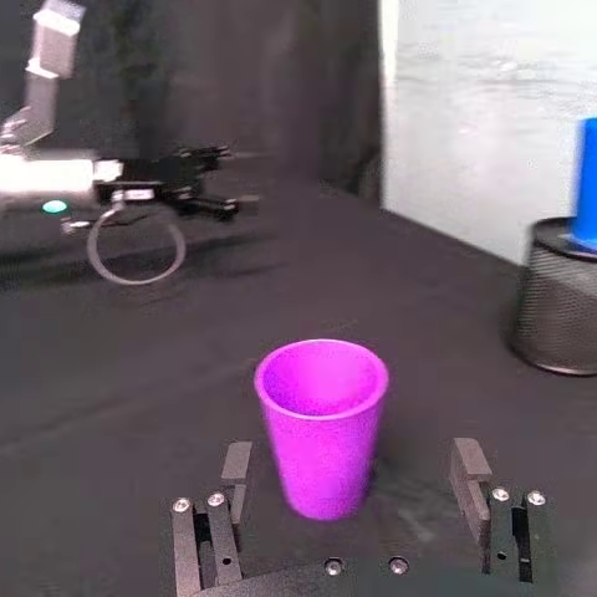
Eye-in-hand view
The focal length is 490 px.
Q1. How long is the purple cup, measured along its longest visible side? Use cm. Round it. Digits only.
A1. 9

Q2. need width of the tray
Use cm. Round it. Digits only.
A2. Can't see any tray.

